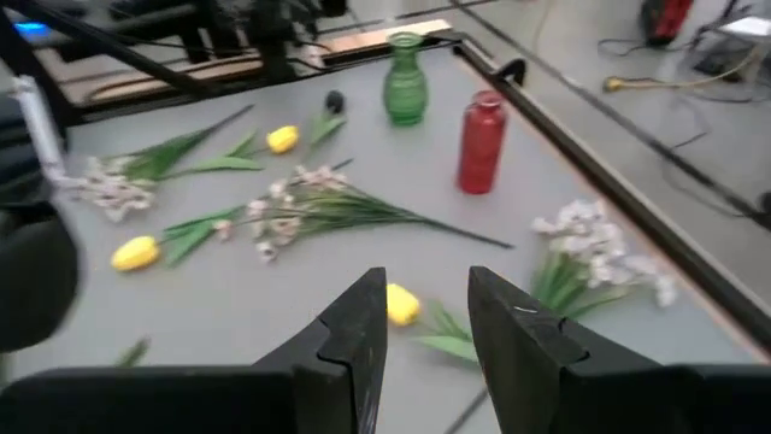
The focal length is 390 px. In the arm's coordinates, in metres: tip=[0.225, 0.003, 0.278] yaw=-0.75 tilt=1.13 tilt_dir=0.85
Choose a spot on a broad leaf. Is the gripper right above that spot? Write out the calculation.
Broad leaf: at (459, 347)
Where the gripper would land: below the picture
Error right in the picture ≈ 0.039 m
Error up in the picture ≈ 0.109 m
Picture right, in the arm's axes = (cos(yaw), sin(yaw)) = (cos(-0.75), sin(-0.75)) = (0.732, -0.682)
Picture up, in the arm's axes = (-sin(yaw), cos(yaw)) = (0.682, 0.732)
Move = error right × picture right + error up × picture up = 0.039 × (0.732, -0.682) + 0.109 × (0.682, 0.732) = (0.103, 0.053) m
New position = tip + move = (0.225, 0.003) + (0.103, 0.053) = (0.328, 0.056) m
Length of the move = √(0.103² + 0.053²) = 0.116 m
Lined up (within 0.02 m)? 0.116 ≥ 0.02, so no
